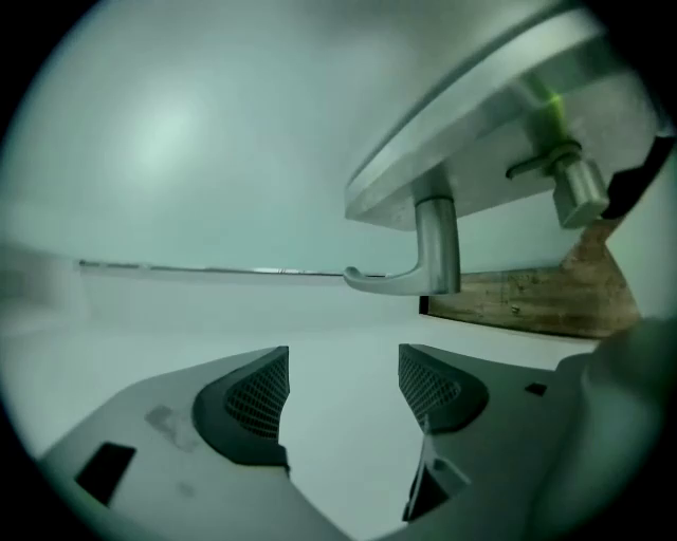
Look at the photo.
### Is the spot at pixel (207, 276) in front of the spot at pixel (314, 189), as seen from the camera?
Yep.

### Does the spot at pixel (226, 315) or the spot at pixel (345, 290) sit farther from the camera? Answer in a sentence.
Seen from the camera, of the spot at pixel (226, 315) and the spot at pixel (345, 290) the further one is the spot at pixel (345, 290).

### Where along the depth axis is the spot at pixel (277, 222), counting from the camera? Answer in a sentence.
In this image, the depth of the spot at pixel (277, 222) is roughly 29.8 inches.

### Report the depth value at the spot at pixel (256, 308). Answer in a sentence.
Measured from the camera, the spot at pixel (256, 308) is 25.7 inches away.

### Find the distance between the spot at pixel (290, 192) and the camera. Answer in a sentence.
The distance from the camera to the spot at pixel (290, 192) is 31.2 inches.

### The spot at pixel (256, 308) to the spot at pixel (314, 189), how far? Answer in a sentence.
From the spot at pixel (256, 308) to the spot at pixel (314, 189) it is 27.5 inches.

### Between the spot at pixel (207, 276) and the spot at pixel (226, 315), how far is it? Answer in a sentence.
Measured in 3D, the distance from the spot at pixel (226, 315) to the spot at pixel (207, 276) is 7.6 inches.

